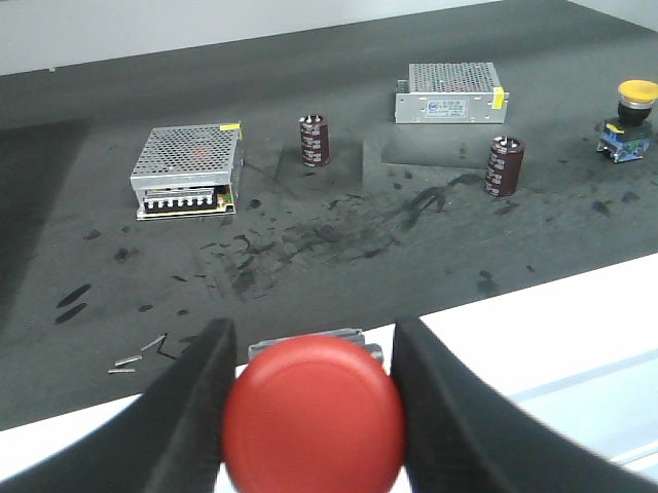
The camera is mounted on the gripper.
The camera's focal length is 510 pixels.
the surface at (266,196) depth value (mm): 517
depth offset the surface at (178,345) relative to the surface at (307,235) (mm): -94
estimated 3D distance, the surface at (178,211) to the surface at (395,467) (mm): 450
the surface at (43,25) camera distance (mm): 834
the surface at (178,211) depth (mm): 492
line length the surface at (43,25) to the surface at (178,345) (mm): 710
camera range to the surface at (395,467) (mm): 69
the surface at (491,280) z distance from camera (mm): 402
